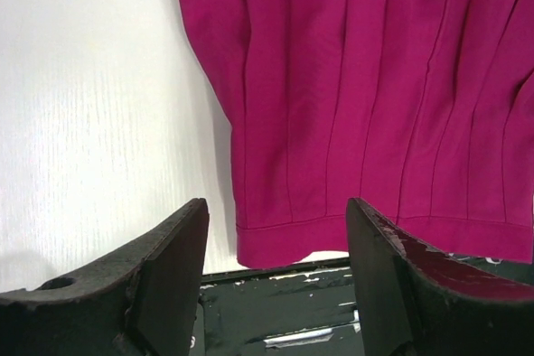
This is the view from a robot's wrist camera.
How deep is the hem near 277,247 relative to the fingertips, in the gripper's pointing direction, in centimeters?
The hem near 277,247: 7.7 cm.

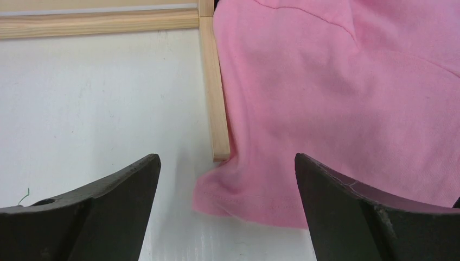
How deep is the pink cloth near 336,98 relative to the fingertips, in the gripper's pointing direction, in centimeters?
The pink cloth near 336,98: 4.1 cm.

